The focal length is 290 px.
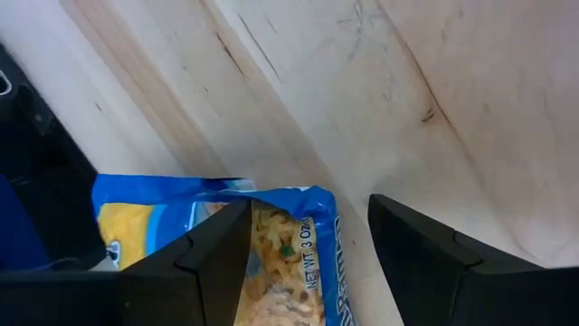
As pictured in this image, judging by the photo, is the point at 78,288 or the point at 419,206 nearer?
the point at 78,288

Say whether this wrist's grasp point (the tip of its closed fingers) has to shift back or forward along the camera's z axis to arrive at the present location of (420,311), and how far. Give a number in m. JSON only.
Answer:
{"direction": "back", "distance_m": 0.035}

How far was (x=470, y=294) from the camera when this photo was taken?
56mm

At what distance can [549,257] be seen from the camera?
92 mm

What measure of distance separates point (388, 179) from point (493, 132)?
1.37 inches

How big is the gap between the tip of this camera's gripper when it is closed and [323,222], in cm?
1.2

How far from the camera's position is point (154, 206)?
127 millimetres

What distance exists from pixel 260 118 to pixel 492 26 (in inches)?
3.16

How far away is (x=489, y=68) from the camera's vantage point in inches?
3.18

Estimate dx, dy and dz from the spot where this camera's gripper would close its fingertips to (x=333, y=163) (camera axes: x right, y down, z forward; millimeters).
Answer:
(7, -18, 4)

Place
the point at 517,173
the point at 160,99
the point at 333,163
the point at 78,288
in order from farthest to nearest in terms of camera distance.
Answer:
the point at 160,99
the point at 333,163
the point at 517,173
the point at 78,288

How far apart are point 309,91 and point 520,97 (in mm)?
62

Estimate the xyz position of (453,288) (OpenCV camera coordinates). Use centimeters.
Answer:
(3.5, 2.6, 6.1)

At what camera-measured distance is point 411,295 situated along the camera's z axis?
0.256ft

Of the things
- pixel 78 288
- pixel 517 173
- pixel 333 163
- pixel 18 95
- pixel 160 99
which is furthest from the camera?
pixel 18 95

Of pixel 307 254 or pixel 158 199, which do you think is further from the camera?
pixel 158 199

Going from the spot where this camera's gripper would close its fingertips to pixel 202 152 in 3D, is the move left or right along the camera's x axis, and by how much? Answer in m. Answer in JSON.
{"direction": "left", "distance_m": 0.052}

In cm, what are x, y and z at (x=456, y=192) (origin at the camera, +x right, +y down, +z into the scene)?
(5.6, 1.0, 9.7)

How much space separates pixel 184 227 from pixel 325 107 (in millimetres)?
72

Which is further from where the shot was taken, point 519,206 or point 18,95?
point 18,95

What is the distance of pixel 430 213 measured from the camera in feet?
0.34

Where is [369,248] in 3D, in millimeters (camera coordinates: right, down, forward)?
(33, 36, 120)

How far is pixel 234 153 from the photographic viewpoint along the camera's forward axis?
0.13 m

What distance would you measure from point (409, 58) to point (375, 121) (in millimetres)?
22

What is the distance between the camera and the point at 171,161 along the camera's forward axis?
6.08 inches

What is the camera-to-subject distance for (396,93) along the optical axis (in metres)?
0.09

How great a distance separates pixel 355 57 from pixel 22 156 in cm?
23.5
